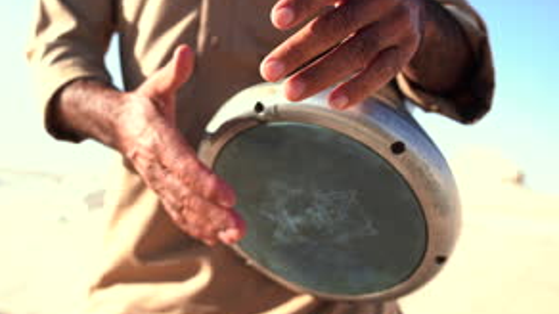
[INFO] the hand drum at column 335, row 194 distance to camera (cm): 78.6
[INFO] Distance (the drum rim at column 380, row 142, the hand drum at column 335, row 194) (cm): 10.1
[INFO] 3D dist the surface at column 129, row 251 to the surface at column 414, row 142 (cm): 41.0
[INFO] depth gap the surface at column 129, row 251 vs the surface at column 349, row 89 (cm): 28.5
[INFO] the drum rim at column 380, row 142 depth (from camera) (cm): 70.8
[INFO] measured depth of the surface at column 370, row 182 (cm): 75.0
